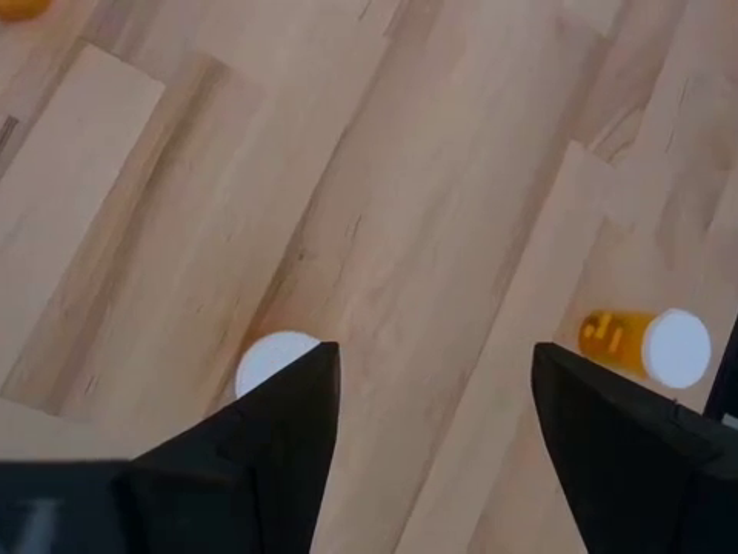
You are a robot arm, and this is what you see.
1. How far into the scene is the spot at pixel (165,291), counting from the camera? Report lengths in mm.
267 mm
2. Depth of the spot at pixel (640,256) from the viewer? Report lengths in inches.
13.8 in
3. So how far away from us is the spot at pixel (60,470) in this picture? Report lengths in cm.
3.6 cm
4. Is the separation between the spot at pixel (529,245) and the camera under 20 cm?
No
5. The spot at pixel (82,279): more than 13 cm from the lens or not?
Yes
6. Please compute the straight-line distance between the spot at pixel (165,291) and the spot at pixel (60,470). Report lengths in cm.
24.6 cm
